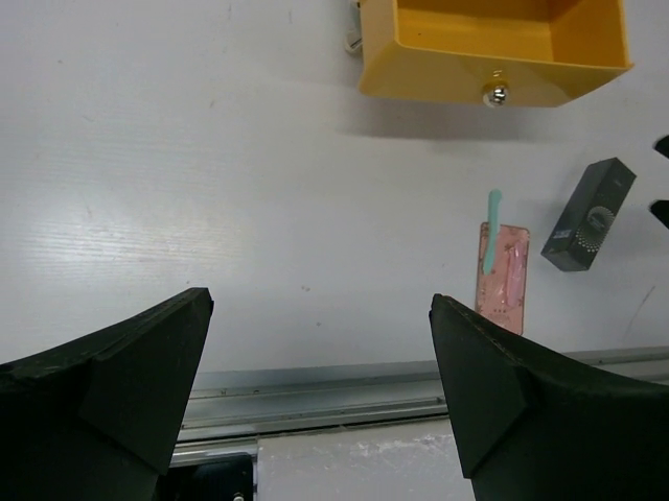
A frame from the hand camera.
1. How distant is the spot at [190, 296] from the spot at [654, 138], in cm?
69.5 cm
2. Which is more close to camera, the spot at [310, 33] or the spot at [190, 296]?
The spot at [190, 296]
3. How far away does the spot at [41, 362] sit from the point where this was shot, in cm?
7.9 cm
4. depth of the spot at [259, 463]
(Unit: cm)
40.7 cm
5. Find the real distance, not the image one, between the spot at [310, 33] and the spot at [214, 51]. (Unit: cm)
10.7 cm
6. Depth reading at the spot at [276, 207], in cm?
43.0 cm
7. depth of the spot at [214, 51]
(Unit: cm)
42.0 cm
8. How far off is the spot at [654, 138] from whoever took this picture, in cm?
57.8 cm
